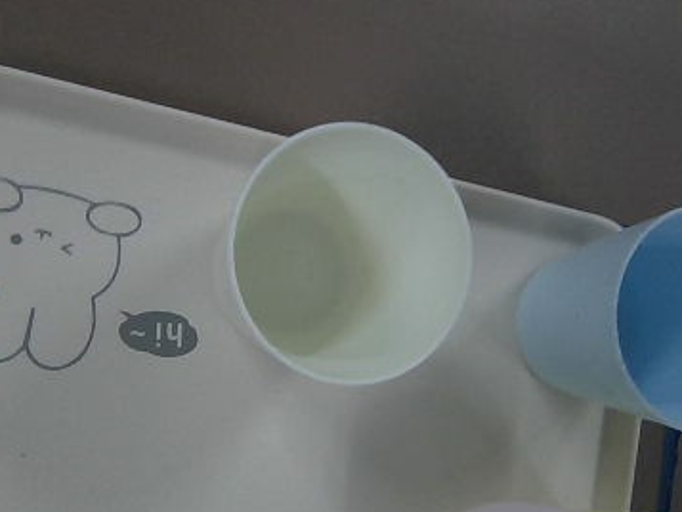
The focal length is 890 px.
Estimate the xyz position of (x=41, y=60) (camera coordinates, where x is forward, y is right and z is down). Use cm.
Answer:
(32.0, -10.8, -7.0)

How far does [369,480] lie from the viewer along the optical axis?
342 mm

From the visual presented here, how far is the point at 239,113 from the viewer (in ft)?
1.120

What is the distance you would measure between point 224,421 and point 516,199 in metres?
0.146

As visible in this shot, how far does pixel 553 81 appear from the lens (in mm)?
385

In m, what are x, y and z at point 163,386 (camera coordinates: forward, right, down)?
(0.322, -0.064, 0.048)

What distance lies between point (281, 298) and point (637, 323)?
150 millimetres

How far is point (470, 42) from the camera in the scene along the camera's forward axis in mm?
375

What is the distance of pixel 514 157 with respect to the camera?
376 millimetres

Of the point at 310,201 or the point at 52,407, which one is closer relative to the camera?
the point at 52,407

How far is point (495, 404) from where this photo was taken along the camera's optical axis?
35.9cm

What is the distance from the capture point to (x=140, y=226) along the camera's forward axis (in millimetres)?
324

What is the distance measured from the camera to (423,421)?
0.350m

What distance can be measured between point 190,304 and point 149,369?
2.8 cm

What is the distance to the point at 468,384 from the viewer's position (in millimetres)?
357

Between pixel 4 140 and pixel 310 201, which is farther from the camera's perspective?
pixel 310 201

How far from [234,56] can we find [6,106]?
0.279 feet

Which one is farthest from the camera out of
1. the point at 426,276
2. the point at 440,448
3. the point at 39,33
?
the point at 440,448

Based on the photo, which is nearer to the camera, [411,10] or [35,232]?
[35,232]

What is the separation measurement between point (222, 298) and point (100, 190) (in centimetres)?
5.9

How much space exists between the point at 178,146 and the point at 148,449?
0.111 metres

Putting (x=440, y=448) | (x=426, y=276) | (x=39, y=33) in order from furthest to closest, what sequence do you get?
(x=440, y=448), (x=39, y=33), (x=426, y=276)

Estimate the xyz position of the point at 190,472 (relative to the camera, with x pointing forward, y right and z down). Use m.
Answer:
(0.322, -0.055, 0.079)
